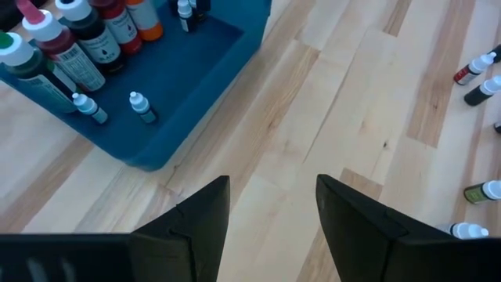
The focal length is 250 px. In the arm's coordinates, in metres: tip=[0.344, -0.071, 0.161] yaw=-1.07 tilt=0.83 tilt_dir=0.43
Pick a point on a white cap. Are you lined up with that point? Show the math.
White cap: at (16, 54)
Going straight down, the gripper lands at: (249, 236)
Gap right in the image ≈ -0.218 m
Gap up in the image ≈ 0.142 m
Image right, in the arm's axes = (cos(yaw), sin(yaw)) = (cos(-1.07), sin(-1.07)) = (0.480, -0.877)
Image up, in the arm's axes = (-sin(yaw), cos(yaw)) = (0.877, 0.480)
Move = gap right · image right + gap up · image up = -0.218 · (0.480, -0.877) + 0.142 · (0.877, 0.480) = (0.020, 0.259) m
New position = tip + move = (0.344, -0.071) + (0.020, 0.259) = (0.364, 0.188) m
Distance to move = √(0.020² + 0.259²) = 0.260 m
Lined up (within 0.02 m)? 0.260 ≥ 0.02, so no
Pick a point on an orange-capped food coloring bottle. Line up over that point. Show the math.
Orange-capped food coloring bottle: at (145, 14)
Going straight down, the gripper lands at: (249, 236)
Gap right in the image ≈ -0.137 m
Gap up in the image ≈ 0.256 m
Image right, in the arm's axes = (cos(yaw), sin(yaw)) = (cos(-1.07), sin(-1.07)) = (0.480, -0.877)
Image up, in the arm's axes = (-sin(yaw), cos(yaw)) = (0.877, 0.480)
Move = gap right · image right + gap up · image up = -0.137 · (0.480, -0.877) + 0.256 · (0.877, 0.480) = (0.159, 0.243) m
New position = tip + move = (0.344, -0.071) + (0.159, 0.243) = (0.503, 0.172) m
Distance to move = √(0.159² + 0.243²) = 0.290 m
Lined up already (within 0.02 m)? 0.290 ≥ 0.02, so no
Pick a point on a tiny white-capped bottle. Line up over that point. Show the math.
Tiny white-capped bottle: at (88, 106)
Going straight down, the gripper lands at: (249, 236)
Gap right in the image ≈ -0.176 m
Gap up in the image ≈ 0.124 m
Image right, in the arm's axes = (cos(yaw), sin(yaw)) = (cos(-1.07), sin(-1.07)) = (0.480, -0.877)
Image up, in the arm's axes = (-sin(yaw), cos(yaw)) = (0.877, 0.480)
Move = gap right · image right + gap up · image up = -0.176 · (0.480, -0.877) + 0.124 · (0.877, 0.480) = (0.024, 0.214) m
New position = tip + move = (0.344, -0.071) + (0.024, 0.214) = (0.368, 0.143) m
Distance to move = √(0.024² + 0.214²) = 0.215 m
Lined up already (within 0.02 m)? 0.215 ≥ 0.02, so no
